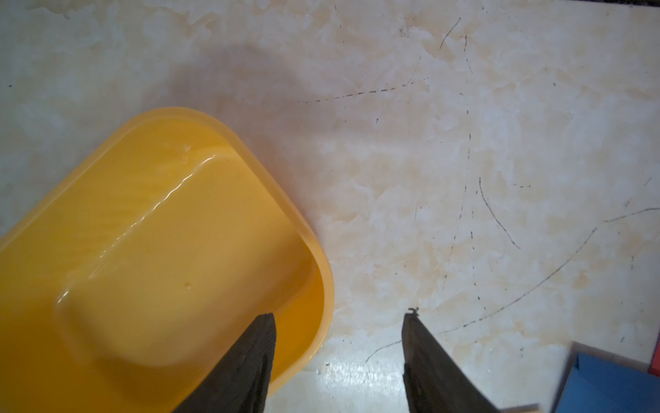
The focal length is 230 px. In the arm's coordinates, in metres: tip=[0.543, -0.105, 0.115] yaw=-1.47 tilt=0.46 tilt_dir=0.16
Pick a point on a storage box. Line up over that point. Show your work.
Storage box: at (327, 272)
Where the gripper would land: (334, 295)
Gap right in the picture ≈ -0.004 m
Gap up in the picture ≈ 0.012 m
Picture right, in the arm's axes = (cos(yaw), sin(yaw)) = (cos(-1.47), sin(-1.47)) = (0.101, -0.995)
Picture up, in the arm's axes = (-sin(yaw), cos(yaw)) = (0.995, 0.101)
Move = gap right · picture right + gap up · picture up = -0.004 · (0.101, -0.995) + 0.012 · (0.995, 0.101) = (0.012, 0.005) m
Target = tip + move = (0.543, -0.105) + (0.012, 0.005) = (0.555, -0.100) m
Distance to move = √(0.012² + 0.005²) = 0.013 m
Already lined up (within 0.02 m)? 0.013 < 0.02, so yes
